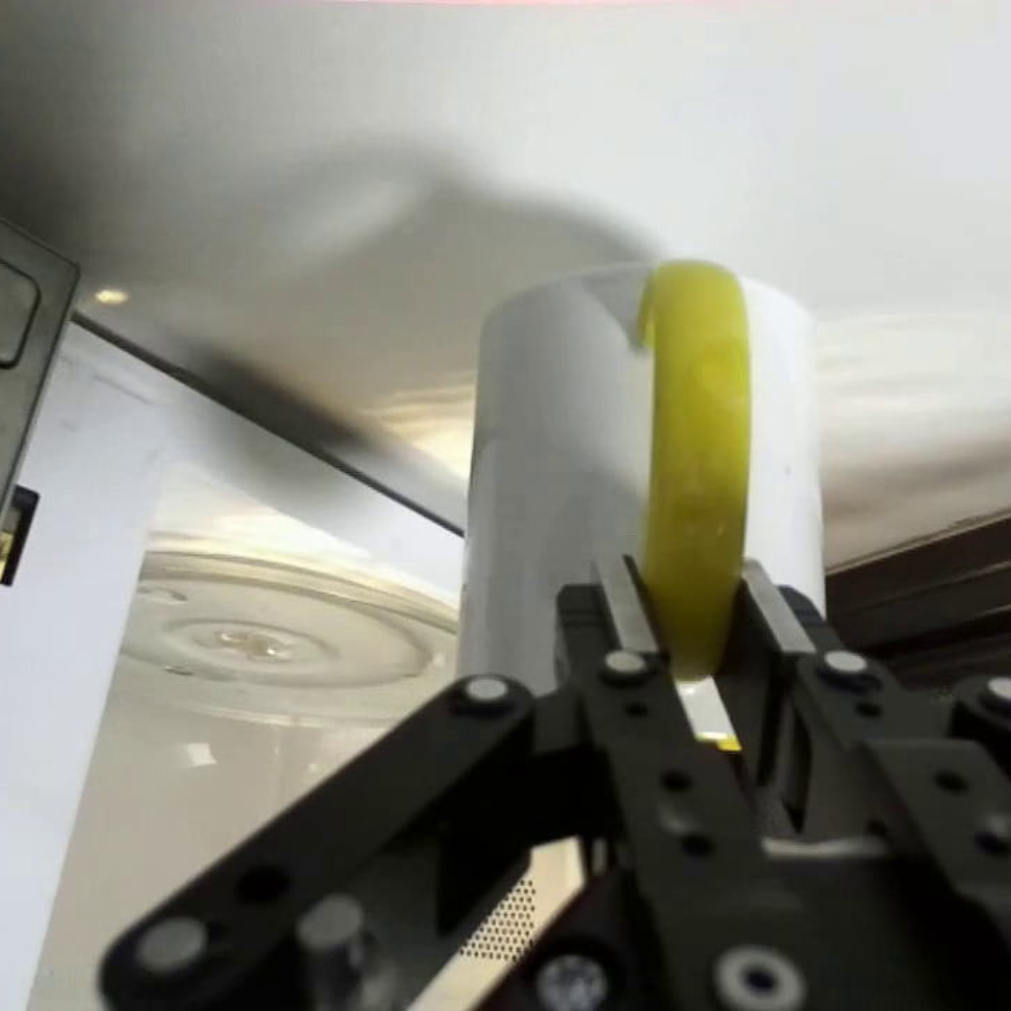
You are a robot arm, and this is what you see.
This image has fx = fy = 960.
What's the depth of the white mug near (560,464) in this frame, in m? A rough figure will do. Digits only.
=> 0.18
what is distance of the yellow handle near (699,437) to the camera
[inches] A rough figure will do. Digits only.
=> 6
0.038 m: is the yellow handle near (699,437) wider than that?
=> no
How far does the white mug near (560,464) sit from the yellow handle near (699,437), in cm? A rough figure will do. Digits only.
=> 3
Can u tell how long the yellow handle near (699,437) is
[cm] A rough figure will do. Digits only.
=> 7
